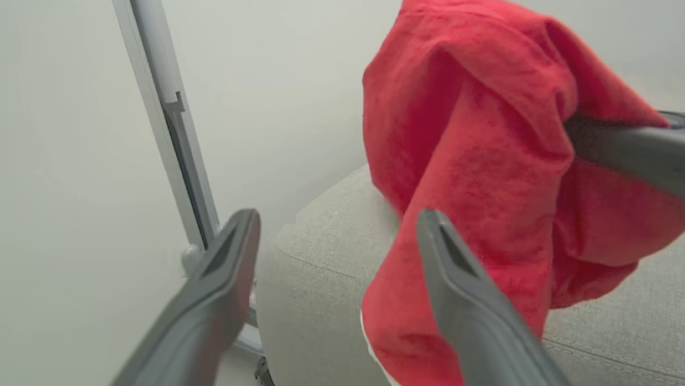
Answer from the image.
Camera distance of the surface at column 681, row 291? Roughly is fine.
About 0.31 metres.
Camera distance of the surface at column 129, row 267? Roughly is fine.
About 0.65 metres.
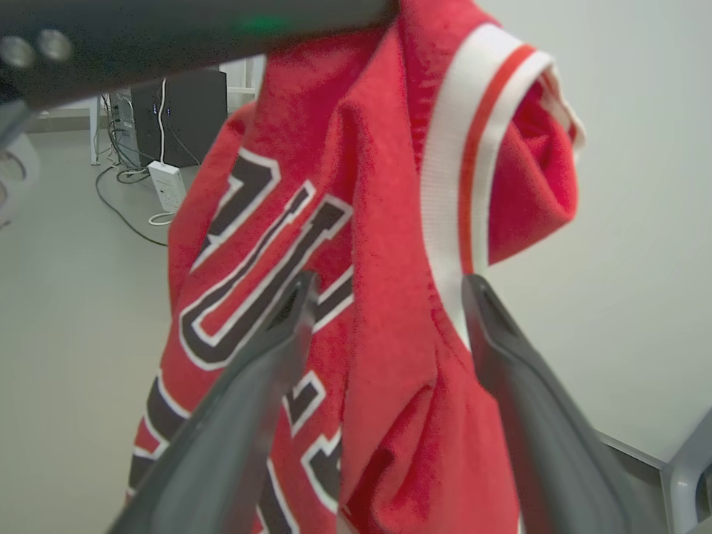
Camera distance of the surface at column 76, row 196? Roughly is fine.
About 1.46 metres.
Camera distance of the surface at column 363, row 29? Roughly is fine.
About 0.09 metres.
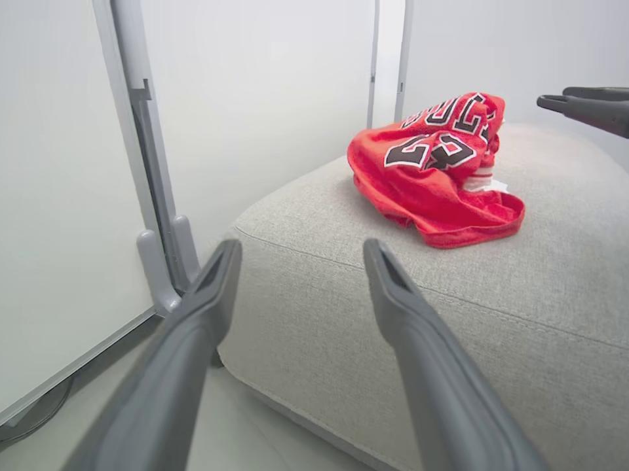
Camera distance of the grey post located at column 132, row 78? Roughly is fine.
About 0.51 metres.
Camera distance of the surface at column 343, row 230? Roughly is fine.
About 0.35 metres.
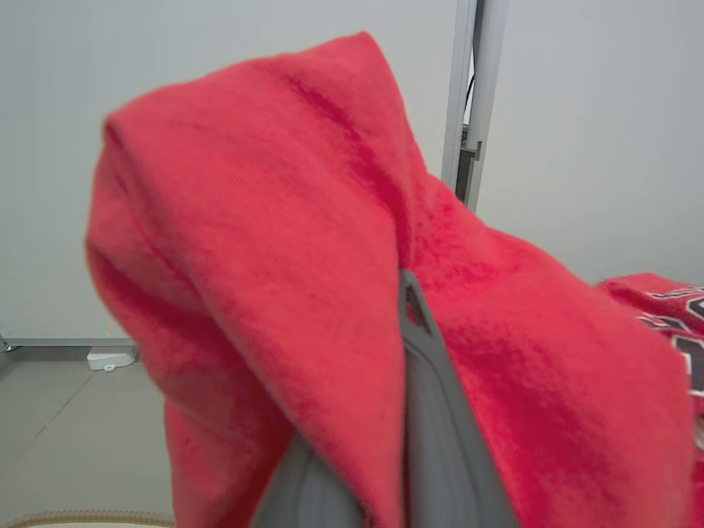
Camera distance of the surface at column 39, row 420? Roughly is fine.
About 0.73 metres.
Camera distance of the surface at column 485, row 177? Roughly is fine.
About 0.65 metres.
